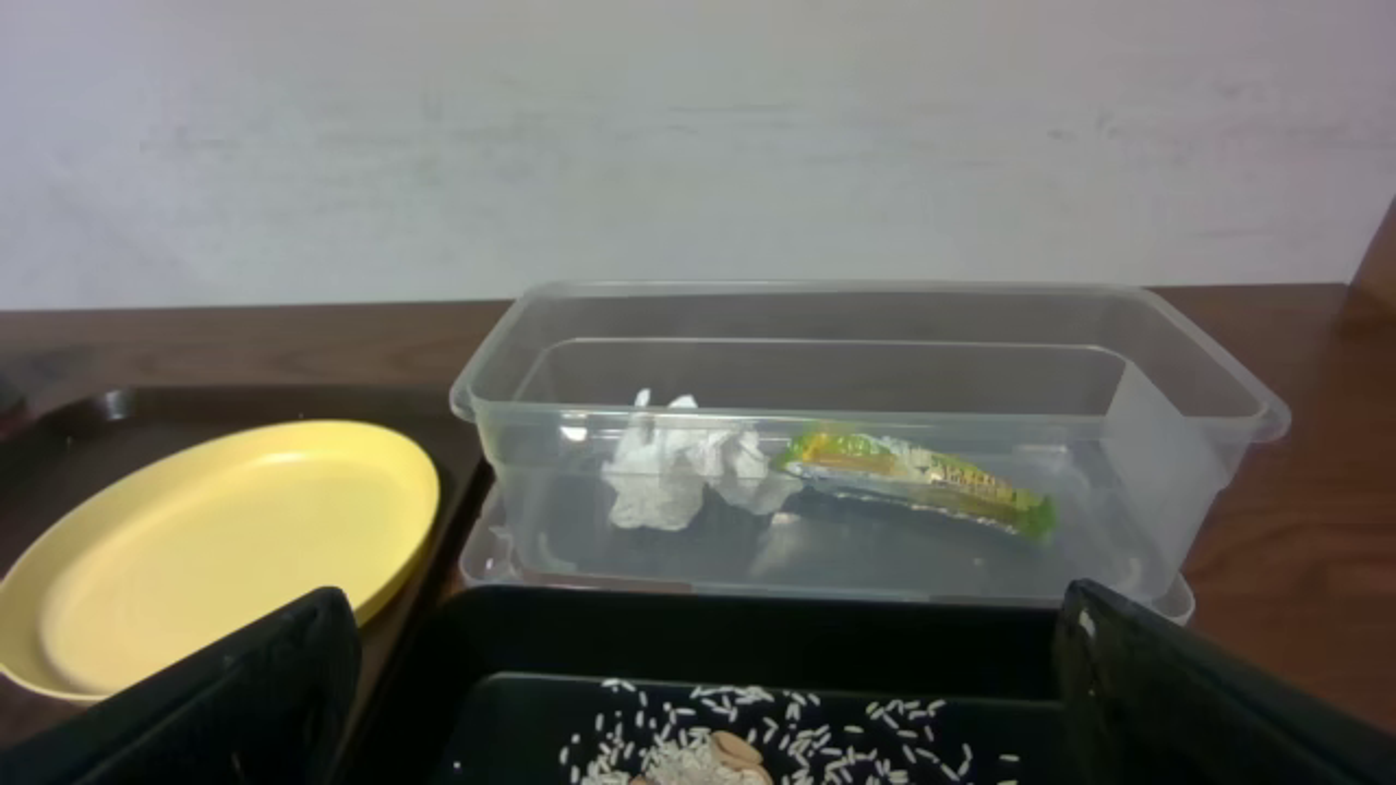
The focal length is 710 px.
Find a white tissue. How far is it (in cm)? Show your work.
Pixel: (677, 459)
Opposite edges: (603, 472), (768, 472)
Apparent span = 768 − 603 = 165 px
True span ≈ 6.8 cm
Depth = focal length × true span ÷ apparent span = 710 × 6.8 ÷ 165 = 29.3 cm
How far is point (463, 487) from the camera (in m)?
0.385
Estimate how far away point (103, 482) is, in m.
0.401
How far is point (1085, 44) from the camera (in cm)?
51.0
